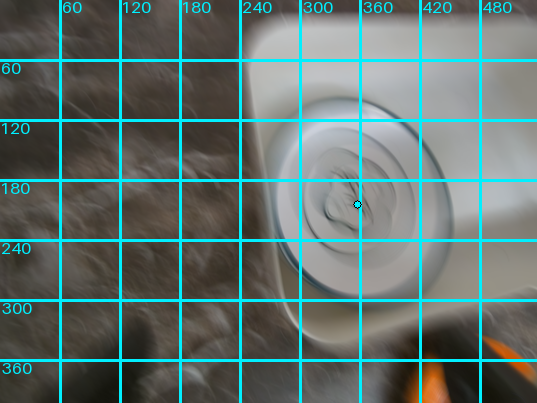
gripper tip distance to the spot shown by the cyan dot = 196 millimeters
